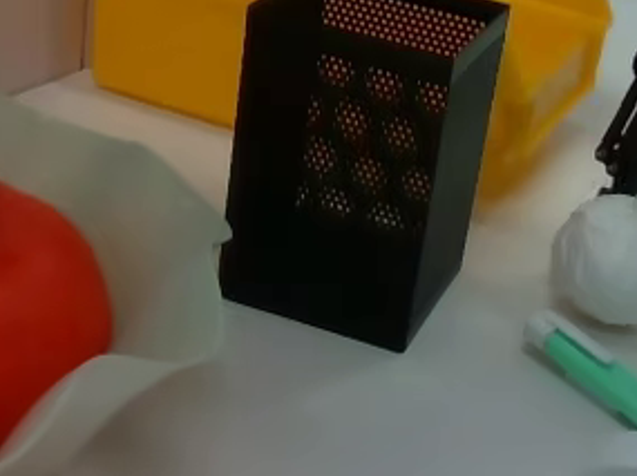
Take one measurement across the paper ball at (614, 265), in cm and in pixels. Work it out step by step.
Actual size ~ 4.8 cm
Endpoints: (599, 322), (634, 197)
Size in the image = sqrt((634 - 599)**2 + (322 - 197)**2) = 130 px
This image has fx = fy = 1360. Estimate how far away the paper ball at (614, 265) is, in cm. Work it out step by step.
Distance = focal length * actual size / size in the image = 1360 * 4.8 / 130 = 50.2 cm
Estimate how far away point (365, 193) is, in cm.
45.4
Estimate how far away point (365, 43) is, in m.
0.433
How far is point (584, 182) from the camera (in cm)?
63.4
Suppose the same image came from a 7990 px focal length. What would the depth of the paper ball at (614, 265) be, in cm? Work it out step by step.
Distance = focal length * actual size / size in the image = 7990 * 4.8 / 130 = 295.0 cm
